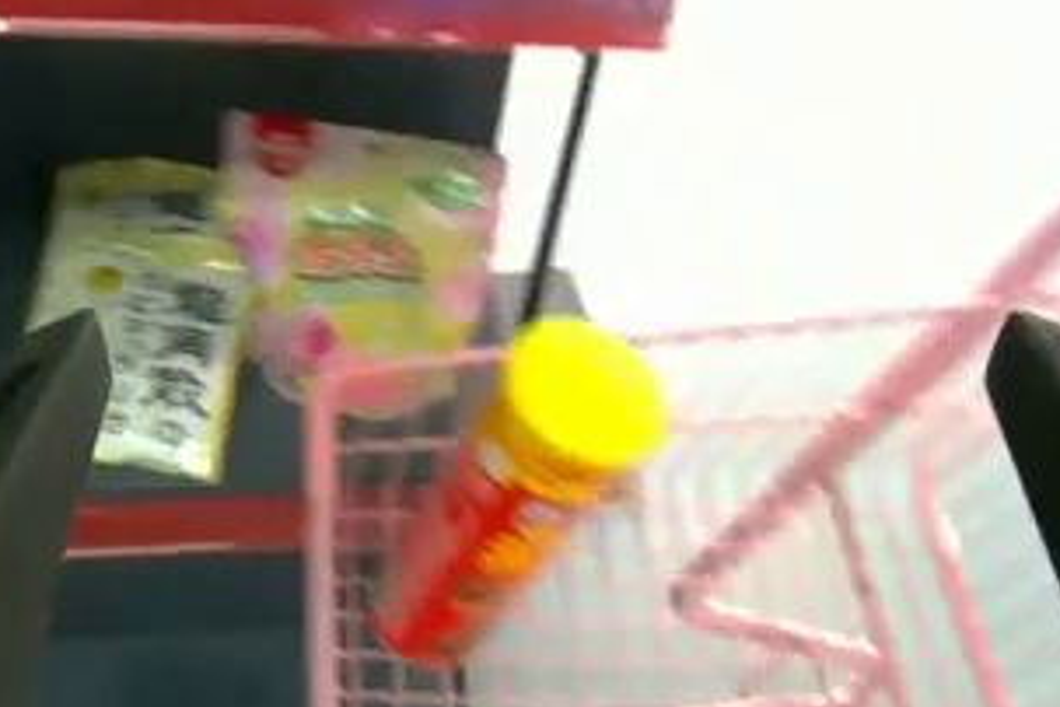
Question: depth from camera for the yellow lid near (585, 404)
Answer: Approximately 17.6 in.

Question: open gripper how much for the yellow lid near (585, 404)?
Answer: Looks like 2.6 in.

